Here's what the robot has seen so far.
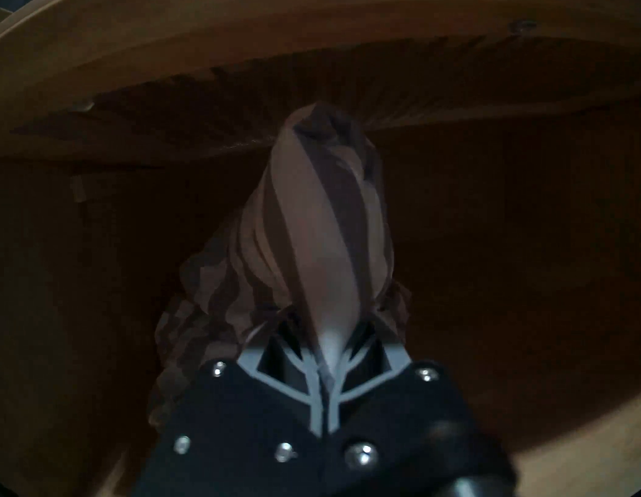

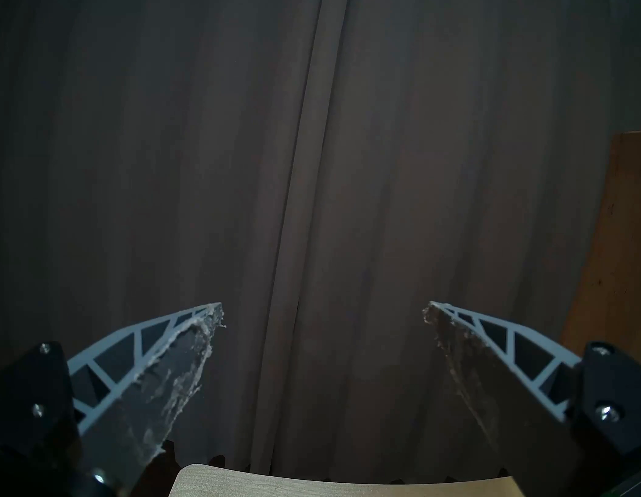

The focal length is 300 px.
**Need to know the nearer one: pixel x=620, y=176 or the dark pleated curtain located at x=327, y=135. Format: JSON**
{"estimate": "pixel x=620, y=176"}

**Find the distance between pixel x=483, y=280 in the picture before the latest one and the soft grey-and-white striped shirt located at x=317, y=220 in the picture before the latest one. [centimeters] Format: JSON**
{"estimate_cm": 21.5}

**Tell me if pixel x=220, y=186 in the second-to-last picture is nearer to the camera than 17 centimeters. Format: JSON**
{"estimate": false}

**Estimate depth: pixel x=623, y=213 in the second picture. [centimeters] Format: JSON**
{"estimate_cm": 22.2}

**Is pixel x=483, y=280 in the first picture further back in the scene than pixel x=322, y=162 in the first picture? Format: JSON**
{"estimate": true}

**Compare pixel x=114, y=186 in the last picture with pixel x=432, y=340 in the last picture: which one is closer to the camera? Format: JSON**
{"estimate": "pixel x=114, y=186 in the last picture"}

